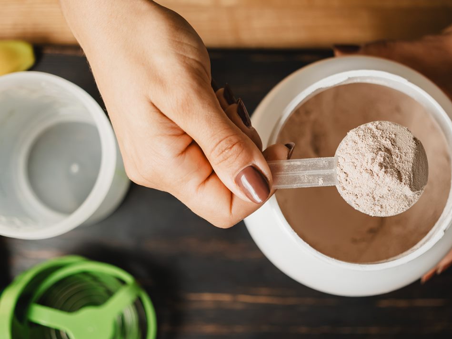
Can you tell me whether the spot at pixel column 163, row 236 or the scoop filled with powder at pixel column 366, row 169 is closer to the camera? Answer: the scoop filled with powder at pixel column 366, row 169
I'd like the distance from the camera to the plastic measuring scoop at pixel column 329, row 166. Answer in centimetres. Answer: 29.3 centimetres
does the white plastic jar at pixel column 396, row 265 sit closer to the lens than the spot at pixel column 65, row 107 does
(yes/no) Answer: yes
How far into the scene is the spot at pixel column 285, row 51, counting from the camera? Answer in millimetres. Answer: 434 millimetres
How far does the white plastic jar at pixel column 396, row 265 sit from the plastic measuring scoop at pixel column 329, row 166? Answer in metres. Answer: 0.062 metres
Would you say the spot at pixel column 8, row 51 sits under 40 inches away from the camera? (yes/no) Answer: yes
